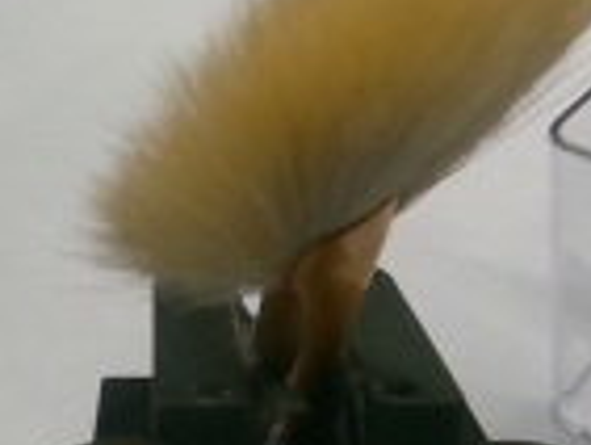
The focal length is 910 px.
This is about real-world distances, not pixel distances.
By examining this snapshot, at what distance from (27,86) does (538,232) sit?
0.275 meters

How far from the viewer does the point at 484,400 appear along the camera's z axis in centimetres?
27.8

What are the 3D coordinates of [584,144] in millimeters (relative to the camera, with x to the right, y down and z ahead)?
(62, -17, 210)

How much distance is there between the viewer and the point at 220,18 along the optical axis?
0.477 meters

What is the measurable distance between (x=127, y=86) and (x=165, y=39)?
0.129 feet

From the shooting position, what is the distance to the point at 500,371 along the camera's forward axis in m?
0.286

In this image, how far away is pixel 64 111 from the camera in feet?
1.456

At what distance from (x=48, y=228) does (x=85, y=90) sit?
10.3 centimetres

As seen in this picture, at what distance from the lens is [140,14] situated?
49.8cm

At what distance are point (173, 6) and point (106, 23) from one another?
38 millimetres

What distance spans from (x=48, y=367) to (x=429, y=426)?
0.873 feet

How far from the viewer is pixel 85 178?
1.311 feet

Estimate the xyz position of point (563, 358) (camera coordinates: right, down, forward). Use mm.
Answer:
(71, 37, 253)

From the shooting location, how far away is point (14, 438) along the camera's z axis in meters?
0.299

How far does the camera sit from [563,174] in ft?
0.673

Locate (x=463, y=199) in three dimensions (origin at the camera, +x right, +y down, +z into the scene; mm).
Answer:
(60, -8, 344)

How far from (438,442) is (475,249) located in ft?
0.831

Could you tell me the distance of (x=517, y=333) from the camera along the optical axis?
0.295 m
